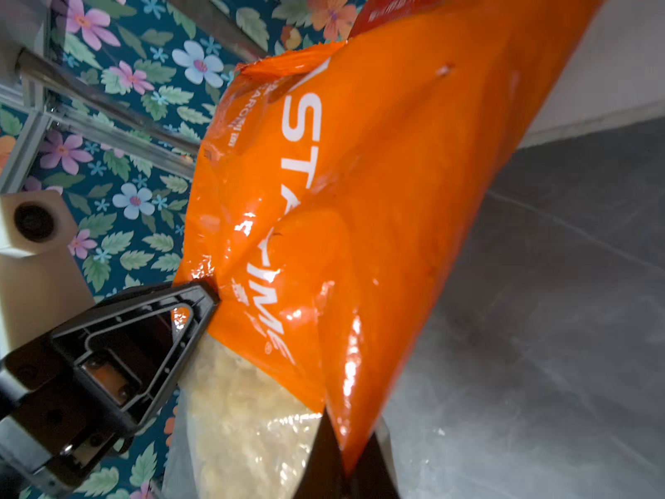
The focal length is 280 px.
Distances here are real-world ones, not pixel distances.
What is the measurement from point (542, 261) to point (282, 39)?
18.72 inches

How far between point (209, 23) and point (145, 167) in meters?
0.55

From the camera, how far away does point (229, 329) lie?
0.15 m

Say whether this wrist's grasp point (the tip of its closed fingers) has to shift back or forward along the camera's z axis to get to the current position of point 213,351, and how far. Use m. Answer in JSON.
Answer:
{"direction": "forward", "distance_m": 0.063}

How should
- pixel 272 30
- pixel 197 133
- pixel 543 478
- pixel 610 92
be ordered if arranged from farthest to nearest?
pixel 197 133 > pixel 272 30 > pixel 543 478 > pixel 610 92

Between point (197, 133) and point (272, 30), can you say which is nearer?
point (272, 30)

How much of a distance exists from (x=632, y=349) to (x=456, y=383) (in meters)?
0.12

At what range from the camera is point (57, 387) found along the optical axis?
146 millimetres

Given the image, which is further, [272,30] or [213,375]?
[272,30]

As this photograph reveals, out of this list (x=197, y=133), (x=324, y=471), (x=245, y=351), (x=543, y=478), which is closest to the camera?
(x=324, y=471)

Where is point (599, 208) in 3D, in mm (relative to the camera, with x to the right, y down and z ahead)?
(202, -29, 206)

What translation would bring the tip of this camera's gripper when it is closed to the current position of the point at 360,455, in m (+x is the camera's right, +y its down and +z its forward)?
(0.004, -0.003, -0.029)

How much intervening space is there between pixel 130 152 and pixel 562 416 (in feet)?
3.13

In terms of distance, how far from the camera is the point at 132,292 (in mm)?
169

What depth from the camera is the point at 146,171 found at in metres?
0.77

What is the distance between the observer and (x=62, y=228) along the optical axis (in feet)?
0.56

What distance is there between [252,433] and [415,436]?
0.606 ft

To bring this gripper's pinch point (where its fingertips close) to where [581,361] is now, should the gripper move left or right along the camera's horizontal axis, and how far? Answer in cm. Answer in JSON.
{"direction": "right", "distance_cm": 17.2}

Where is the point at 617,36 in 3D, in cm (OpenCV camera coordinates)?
(17.5, -12.2, 16.5)

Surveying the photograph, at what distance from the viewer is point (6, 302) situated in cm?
14.5

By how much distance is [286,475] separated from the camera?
13.3 centimetres

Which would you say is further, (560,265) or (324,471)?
(560,265)

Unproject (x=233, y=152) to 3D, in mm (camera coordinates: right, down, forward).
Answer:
(-52, -48, 149)

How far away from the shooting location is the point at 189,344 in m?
0.15

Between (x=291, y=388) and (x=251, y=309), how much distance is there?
37 millimetres

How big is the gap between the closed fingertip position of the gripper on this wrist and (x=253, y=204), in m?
0.09

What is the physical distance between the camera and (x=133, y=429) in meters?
0.16
